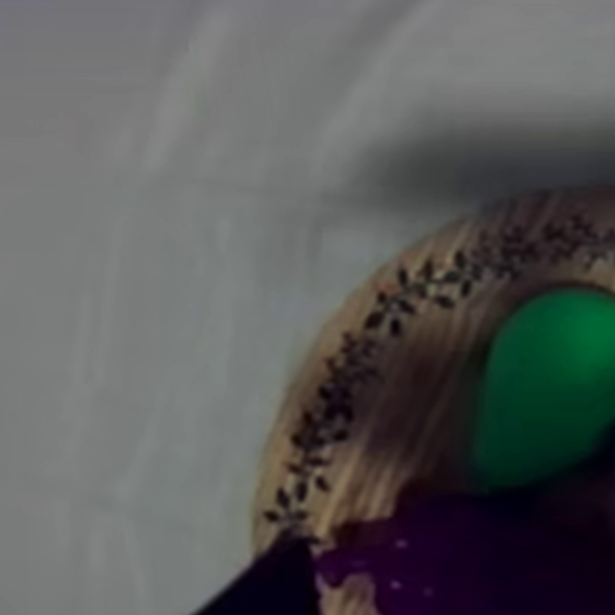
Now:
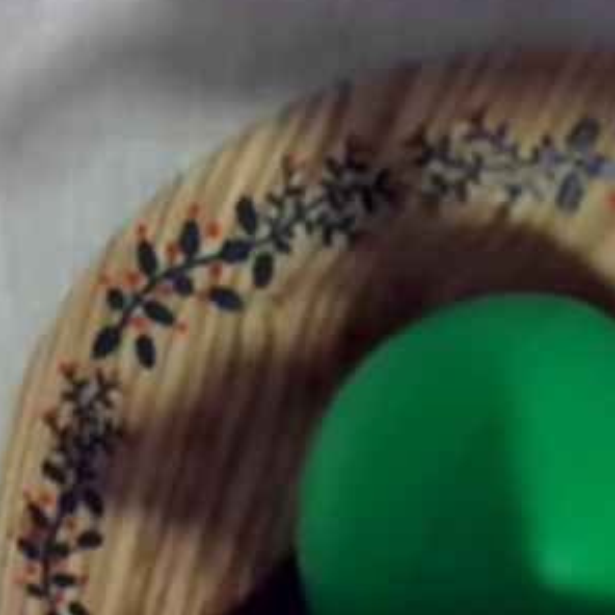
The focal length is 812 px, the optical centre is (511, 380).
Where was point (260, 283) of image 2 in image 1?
[464, 294]
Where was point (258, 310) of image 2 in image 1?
[461, 309]
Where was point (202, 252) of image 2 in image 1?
[434, 276]
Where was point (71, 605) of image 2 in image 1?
[316, 480]
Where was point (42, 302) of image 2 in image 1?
[331, 299]
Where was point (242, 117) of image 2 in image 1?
[457, 210]
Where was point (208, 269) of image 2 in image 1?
[436, 285]
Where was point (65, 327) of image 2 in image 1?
[349, 310]
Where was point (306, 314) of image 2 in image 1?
[486, 313]
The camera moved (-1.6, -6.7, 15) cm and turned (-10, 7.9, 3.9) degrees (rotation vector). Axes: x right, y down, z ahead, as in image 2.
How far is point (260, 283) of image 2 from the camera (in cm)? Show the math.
In image 1: (464, 294)
Lens distortion: too large to triangulate
Depth ~ 16.0 cm
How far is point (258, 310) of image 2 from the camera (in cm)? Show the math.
In image 1: (461, 309)
Lens distortion: too large to triangulate
Depth ~ 16.2 cm
